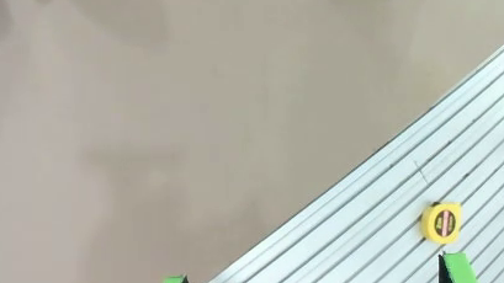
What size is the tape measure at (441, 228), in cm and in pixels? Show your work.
Actual size ≈ 5.9 cm
Edge pixels: (441, 203), (441, 244)
Apparent size = 244 − 203 = 41 px
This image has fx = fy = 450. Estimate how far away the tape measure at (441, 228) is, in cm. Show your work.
Distance from the camera = focal length × actual size ÷ apparent size = 450 × 5.9 ÷ 41 = 64.8 cm
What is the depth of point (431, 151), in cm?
64.2
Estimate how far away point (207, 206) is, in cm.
39.4
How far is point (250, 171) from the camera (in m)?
0.408
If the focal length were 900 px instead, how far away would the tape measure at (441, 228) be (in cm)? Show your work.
Distance from the camera = focal length × actual size ÷ apparent size = 900 × 5.9 ÷ 41 = 129.5 cm
